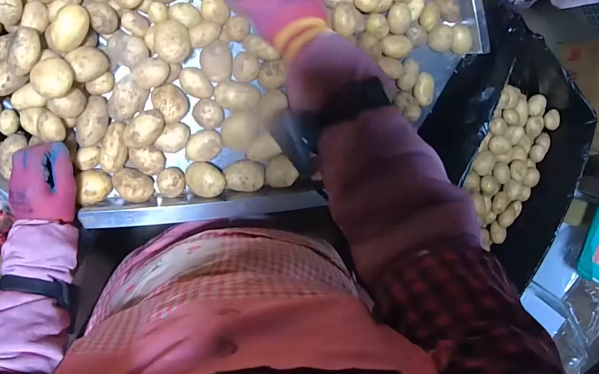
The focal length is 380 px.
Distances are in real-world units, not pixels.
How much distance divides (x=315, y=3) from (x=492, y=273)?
0.312m

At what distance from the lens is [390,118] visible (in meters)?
0.329

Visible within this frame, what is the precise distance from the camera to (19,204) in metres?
0.362

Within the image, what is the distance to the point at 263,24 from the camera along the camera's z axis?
37.2 cm

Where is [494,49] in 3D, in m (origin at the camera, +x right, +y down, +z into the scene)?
(0.349, -0.215, 0.569)

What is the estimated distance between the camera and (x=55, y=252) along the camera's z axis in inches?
14.16

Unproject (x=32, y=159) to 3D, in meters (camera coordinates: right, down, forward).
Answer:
(-0.301, -0.023, 0.359)

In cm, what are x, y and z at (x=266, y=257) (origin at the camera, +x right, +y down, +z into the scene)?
(-3.4, 7.8, 41.4)

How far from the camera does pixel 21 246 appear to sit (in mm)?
337

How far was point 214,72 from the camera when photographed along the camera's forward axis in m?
0.464

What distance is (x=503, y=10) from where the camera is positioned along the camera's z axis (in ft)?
1.832

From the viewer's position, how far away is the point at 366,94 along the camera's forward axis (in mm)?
355

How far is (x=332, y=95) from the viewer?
13.91 inches
